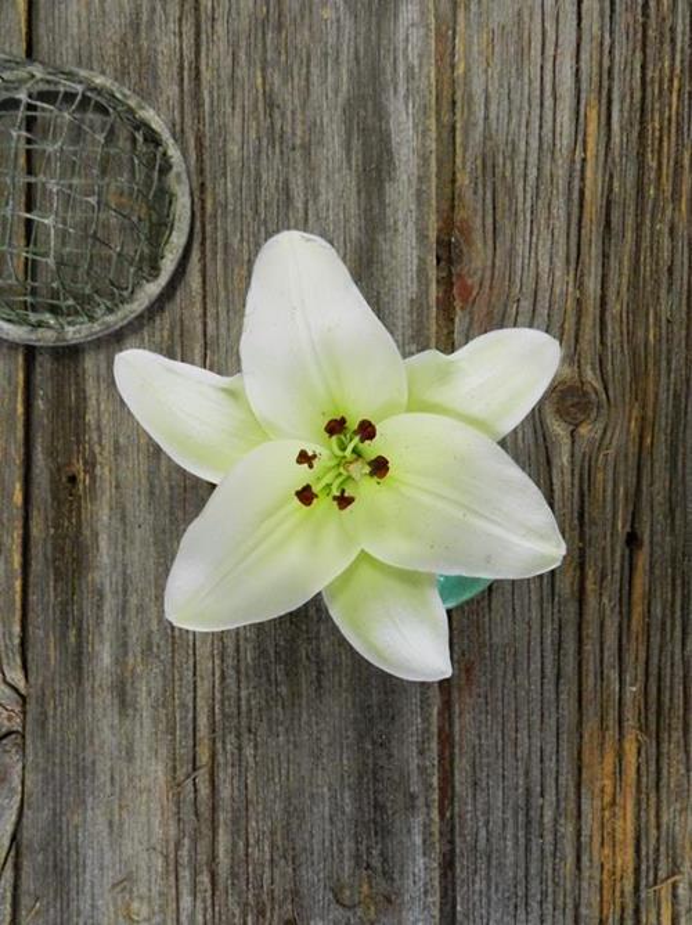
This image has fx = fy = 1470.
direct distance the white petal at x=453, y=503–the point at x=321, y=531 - 47 millimetres
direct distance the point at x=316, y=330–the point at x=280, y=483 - 54 millimetres
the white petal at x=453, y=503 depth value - 501 millimetres
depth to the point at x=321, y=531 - 509 millimetres
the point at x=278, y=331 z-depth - 496 millimetres
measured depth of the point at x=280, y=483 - 501 millimetres
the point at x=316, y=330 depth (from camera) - 497 millimetres
